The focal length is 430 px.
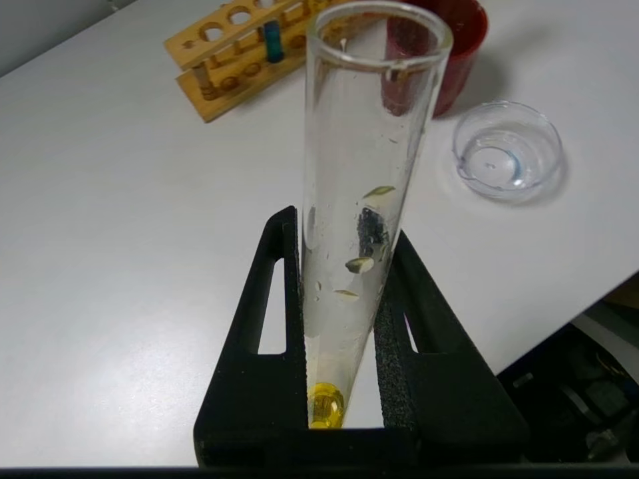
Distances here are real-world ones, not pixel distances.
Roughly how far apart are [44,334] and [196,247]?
0.163 m

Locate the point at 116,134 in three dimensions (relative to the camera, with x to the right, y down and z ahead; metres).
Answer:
(-0.223, -0.115, 0.456)

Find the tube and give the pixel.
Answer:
(363, 173)

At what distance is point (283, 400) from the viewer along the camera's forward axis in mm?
72

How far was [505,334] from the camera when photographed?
14.16 inches

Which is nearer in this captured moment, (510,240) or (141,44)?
(510,240)

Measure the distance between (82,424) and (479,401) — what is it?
1.285ft

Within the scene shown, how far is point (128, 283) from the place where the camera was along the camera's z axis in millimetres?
398

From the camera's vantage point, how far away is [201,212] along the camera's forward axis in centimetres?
41.7

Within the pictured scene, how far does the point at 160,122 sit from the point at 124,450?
323 millimetres

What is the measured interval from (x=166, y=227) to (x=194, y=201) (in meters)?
0.037

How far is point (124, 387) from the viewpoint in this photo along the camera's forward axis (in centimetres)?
36.6

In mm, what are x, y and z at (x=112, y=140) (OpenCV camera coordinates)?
(-226, -108, 454)

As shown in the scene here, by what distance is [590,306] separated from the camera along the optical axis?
14.29 inches

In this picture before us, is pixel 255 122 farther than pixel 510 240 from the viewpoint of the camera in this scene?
Yes

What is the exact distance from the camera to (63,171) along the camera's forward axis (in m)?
0.446

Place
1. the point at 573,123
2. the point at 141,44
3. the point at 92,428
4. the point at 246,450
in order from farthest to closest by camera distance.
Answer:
the point at 141,44 → the point at 573,123 → the point at 92,428 → the point at 246,450

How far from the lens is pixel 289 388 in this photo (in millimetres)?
74
